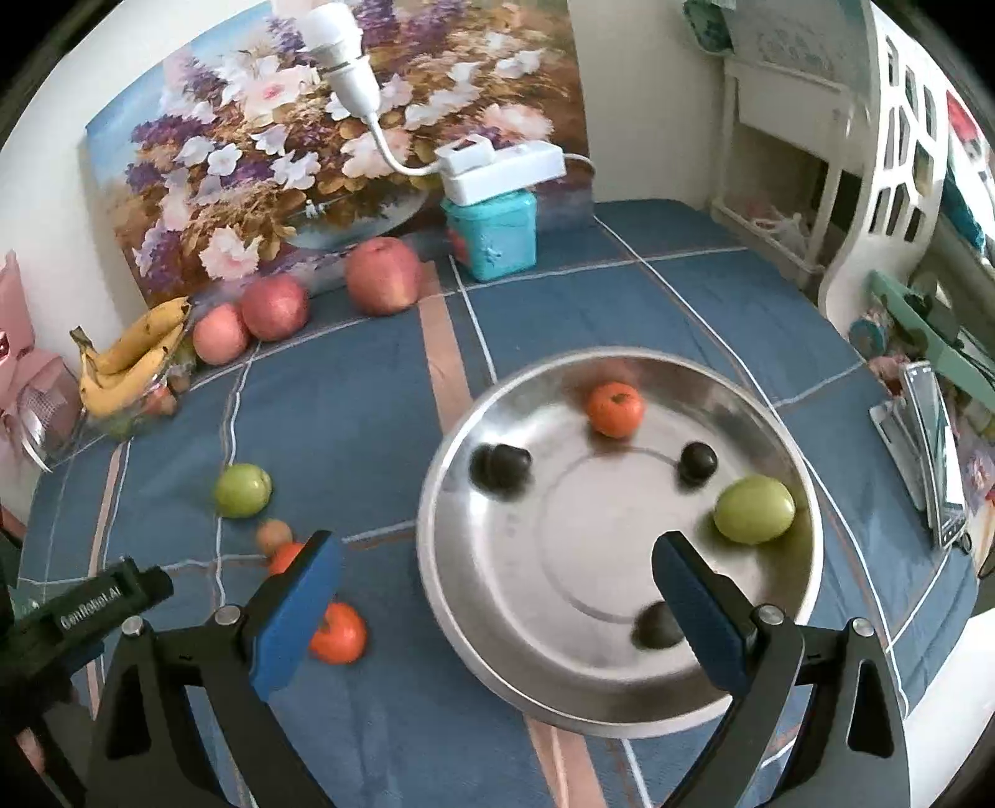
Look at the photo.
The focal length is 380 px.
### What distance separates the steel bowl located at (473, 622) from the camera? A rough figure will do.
7 in

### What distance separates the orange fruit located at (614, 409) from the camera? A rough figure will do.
9 in

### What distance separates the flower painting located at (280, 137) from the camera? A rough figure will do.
10 in

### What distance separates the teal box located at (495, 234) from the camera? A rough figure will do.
13 in

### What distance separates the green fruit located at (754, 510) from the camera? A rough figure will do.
7 in

